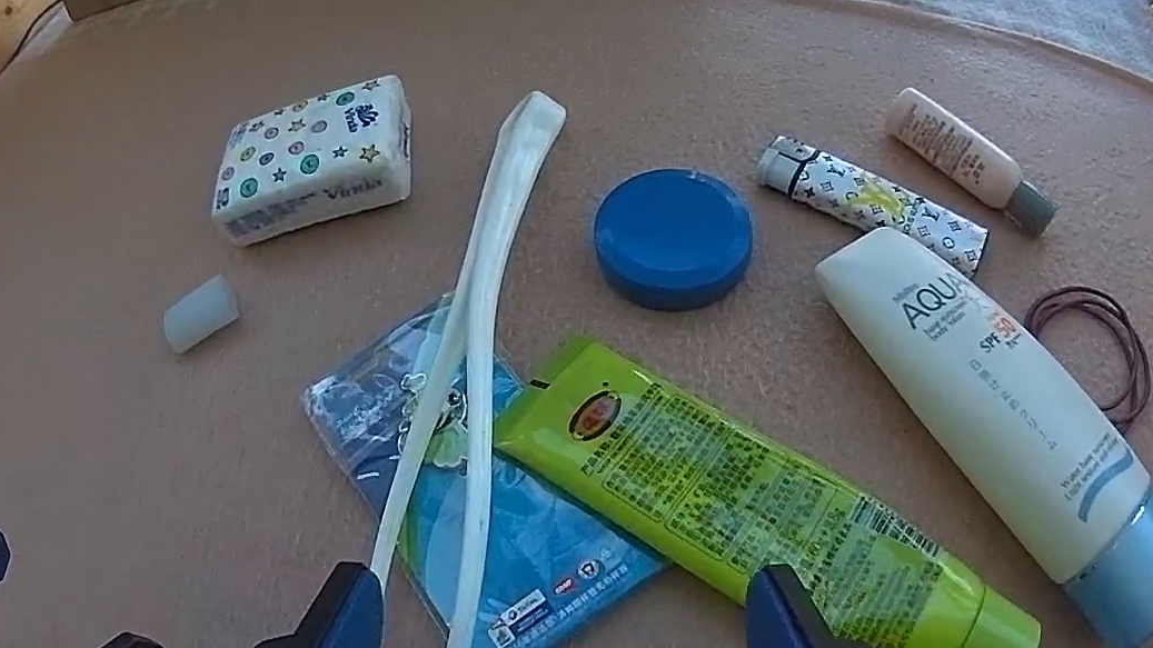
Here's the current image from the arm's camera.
The blue flat packet near (558, 571) and the patterned slim tube near (875, 205) sit about 154 millimetres from each other.
Measured across, the blue round lid comes to 50 millimetres.
The pink small bottle near (964, 149) and the long white two-pronged massager near (491, 282) sit about 172 millimetres from each other.
A string stretched from the blue round lid near (675, 238) to the green tube near (769, 505) would measure 87 millimetres.
